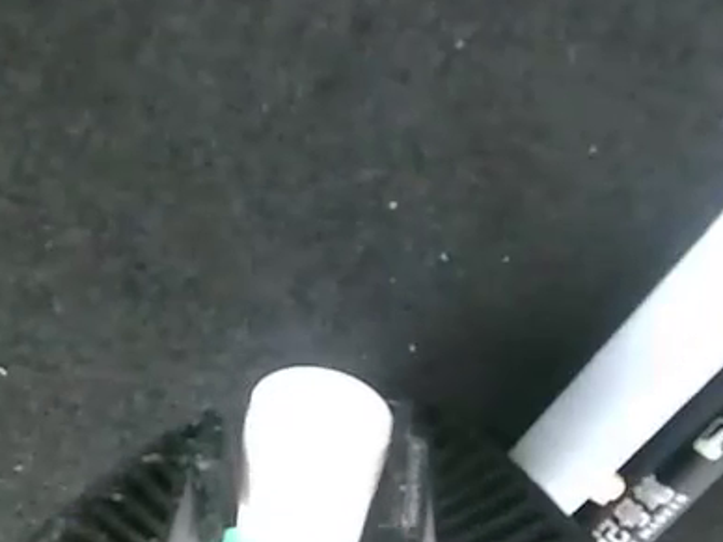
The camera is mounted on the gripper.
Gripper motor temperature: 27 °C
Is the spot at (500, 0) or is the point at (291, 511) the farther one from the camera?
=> point at (291, 511)
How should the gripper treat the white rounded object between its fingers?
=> Hold it gently but firmly.
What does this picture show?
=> A dark, speckled surface seen from above, with a white rounded object between ribbed black gripper fingers at the bottom and a white and black item with printed lettering at the lower right.
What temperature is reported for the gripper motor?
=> The gripper motor is at 27 °C.
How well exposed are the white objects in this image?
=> They are overexposed, with little surface detail visible.
